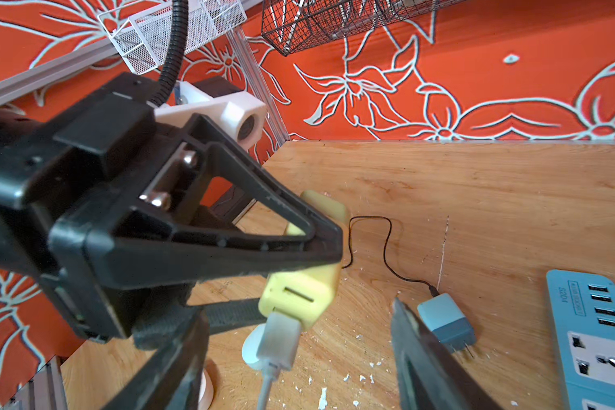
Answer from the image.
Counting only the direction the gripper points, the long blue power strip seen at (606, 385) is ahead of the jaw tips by 56 mm.
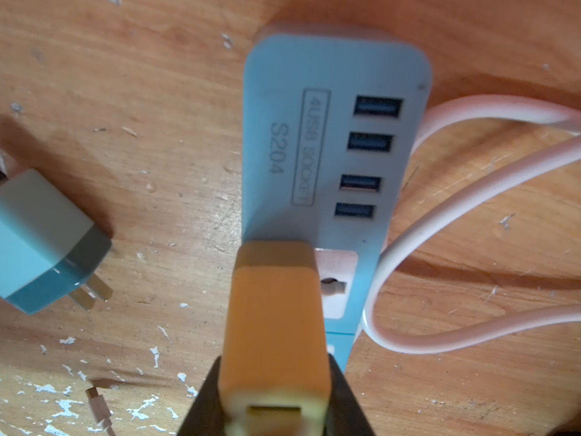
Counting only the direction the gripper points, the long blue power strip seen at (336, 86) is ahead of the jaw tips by 22 mm.
